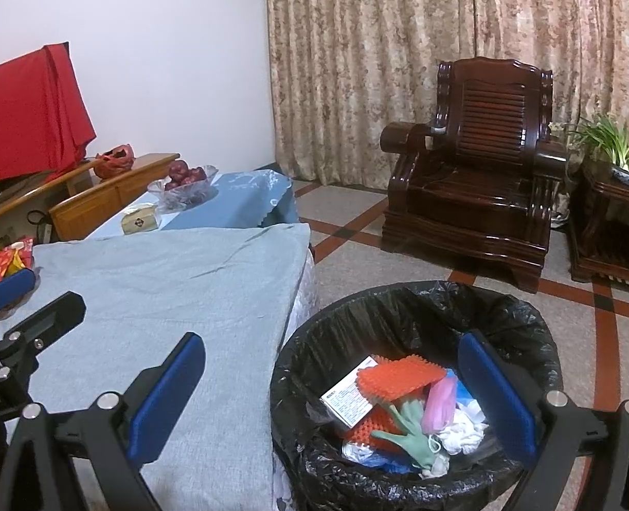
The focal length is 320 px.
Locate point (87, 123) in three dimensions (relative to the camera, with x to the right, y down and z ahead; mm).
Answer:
(-1191, -663, 1215)

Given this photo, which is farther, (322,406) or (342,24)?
(342,24)

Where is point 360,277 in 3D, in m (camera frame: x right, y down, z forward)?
(0.205, 0.099, 1.411)

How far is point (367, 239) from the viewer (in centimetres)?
170.4

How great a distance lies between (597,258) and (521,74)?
41.95 inches

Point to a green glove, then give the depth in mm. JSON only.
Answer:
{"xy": [409, 427], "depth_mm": 340}

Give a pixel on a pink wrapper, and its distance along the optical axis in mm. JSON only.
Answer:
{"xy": [439, 404], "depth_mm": 360}

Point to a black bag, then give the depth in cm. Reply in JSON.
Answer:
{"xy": [413, 304], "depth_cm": 45.9}

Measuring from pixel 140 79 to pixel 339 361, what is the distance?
2.110 metres

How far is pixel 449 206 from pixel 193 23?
7.124 ft

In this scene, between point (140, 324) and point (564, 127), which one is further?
point (564, 127)

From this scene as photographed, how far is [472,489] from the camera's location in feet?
0.596

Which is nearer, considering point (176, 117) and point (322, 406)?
point (322, 406)

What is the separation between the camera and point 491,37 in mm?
1306

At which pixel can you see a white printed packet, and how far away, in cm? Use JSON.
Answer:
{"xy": [349, 398], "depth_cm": 36.5}

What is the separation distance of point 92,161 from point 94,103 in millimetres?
505

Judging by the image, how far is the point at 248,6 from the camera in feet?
6.713

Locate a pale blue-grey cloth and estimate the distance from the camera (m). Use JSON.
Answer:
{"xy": [166, 283], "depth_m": 0.600}

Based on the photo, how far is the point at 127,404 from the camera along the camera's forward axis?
0.070 meters

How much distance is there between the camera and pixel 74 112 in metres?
1.124

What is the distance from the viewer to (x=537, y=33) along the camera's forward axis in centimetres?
113.4

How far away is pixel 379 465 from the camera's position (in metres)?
0.343
